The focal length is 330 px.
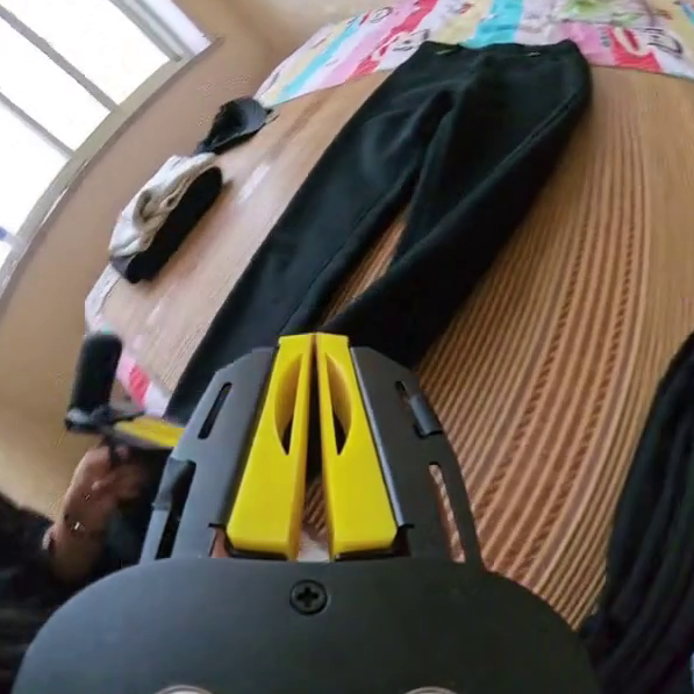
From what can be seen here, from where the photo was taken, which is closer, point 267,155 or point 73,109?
point 267,155

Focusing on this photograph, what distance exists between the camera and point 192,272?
59.2 cm

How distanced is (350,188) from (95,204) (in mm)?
1420

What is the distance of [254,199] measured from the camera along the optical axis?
60.4cm

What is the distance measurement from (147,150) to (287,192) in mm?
1244

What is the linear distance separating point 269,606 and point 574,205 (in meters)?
0.398

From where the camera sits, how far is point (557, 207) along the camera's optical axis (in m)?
0.290

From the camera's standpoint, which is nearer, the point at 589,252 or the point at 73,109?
the point at 589,252

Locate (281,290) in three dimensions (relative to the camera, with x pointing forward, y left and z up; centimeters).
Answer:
(41.4, 8.4, 7.4)

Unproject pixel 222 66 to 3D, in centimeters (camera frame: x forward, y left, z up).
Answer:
(124.5, 60.6, 146.6)

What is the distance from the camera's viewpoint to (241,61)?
129.0 centimetres

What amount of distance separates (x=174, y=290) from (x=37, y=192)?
1356 mm

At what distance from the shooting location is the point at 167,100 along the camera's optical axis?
3.808 ft

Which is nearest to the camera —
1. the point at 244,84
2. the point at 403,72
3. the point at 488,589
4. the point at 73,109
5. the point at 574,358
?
the point at 488,589

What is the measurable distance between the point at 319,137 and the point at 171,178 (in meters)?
0.374

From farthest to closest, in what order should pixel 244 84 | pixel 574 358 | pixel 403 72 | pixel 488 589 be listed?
pixel 244 84
pixel 403 72
pixel 574 358
pixel 488 589

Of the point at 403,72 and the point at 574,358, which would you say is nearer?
the point at 574,358

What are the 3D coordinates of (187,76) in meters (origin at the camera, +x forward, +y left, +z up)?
(1.164, 0.754, 1.360)

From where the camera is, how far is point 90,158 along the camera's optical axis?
1.041 metres

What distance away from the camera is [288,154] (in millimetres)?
627

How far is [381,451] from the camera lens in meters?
0.078

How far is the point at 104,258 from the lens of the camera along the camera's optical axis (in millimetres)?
1254

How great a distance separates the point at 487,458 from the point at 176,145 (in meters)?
1.755
